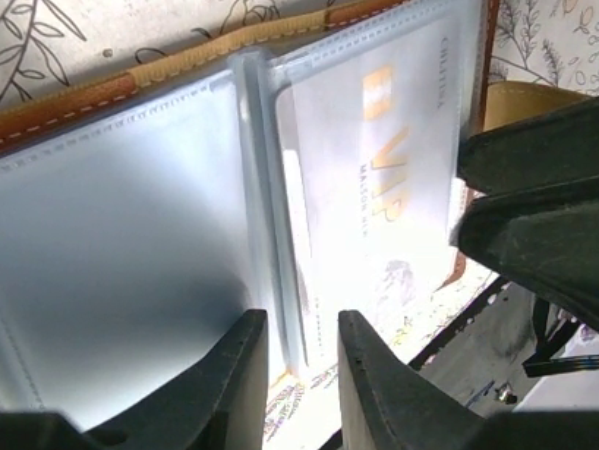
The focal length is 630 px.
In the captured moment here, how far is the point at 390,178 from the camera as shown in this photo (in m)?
0.159

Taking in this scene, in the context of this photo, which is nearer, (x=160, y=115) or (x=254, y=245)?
(x=160, y=115)

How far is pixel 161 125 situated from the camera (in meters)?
0.110

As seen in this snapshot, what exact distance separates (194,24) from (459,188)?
0.099 m

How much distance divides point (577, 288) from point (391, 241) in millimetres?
50

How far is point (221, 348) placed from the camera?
11.5 cm

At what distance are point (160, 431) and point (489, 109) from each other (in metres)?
0.150

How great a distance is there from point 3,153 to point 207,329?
6.1 cm

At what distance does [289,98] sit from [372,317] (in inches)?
3.31

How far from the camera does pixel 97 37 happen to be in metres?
0.107

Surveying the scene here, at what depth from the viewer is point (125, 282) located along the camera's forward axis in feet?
0.389

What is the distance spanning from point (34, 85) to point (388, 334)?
0.509ft

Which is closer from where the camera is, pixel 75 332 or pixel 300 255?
pixel 75 332

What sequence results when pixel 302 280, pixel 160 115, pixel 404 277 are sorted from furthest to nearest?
pixel 404 277
pixel 302 280
pixel 160 115

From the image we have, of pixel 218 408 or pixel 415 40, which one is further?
pixel 415 40

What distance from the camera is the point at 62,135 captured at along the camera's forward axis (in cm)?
9.9

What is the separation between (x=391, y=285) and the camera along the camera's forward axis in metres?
0.185

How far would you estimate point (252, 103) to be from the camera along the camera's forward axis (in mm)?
123

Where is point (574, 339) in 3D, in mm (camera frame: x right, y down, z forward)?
(147, 61, 331)

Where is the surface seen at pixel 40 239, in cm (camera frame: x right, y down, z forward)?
(-4.2, 0.2, 10.3)

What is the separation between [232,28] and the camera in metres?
0.124

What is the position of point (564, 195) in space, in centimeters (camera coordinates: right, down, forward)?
(5.7, -0.6, 13.3)

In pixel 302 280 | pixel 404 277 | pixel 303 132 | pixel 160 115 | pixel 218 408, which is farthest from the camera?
pixel 404 277
